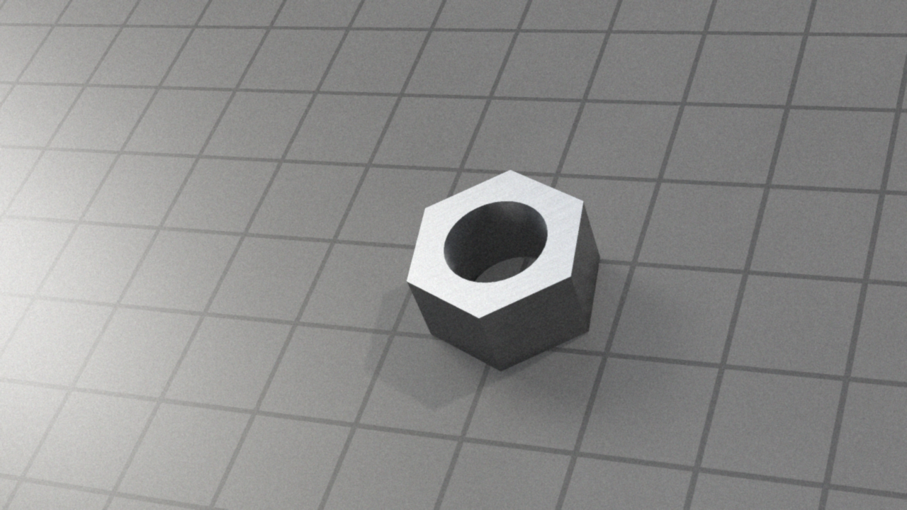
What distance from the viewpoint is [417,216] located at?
15.18 inches

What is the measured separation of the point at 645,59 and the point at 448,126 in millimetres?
55

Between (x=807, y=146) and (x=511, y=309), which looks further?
(x=807, y=146)

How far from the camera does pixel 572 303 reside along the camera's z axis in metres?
0.338

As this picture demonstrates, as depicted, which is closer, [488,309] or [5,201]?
[488,309]

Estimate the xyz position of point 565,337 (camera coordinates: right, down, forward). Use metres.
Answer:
(0.026, 0.019, 0.345)

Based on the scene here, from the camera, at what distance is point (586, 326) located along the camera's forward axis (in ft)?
1.131

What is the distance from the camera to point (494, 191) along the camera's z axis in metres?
0.355

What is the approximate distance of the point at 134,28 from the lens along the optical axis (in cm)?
47.3

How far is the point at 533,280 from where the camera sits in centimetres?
33.4

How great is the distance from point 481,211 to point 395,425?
0.054 metres

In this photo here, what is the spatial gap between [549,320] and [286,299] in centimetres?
7.5

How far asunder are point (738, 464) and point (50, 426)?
16.9 centimetres

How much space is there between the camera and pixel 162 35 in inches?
18.37

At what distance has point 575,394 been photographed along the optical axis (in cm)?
33.6

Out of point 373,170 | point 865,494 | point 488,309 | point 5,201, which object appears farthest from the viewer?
point 5,201

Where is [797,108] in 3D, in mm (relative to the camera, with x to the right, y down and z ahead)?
(86, -37, 375)
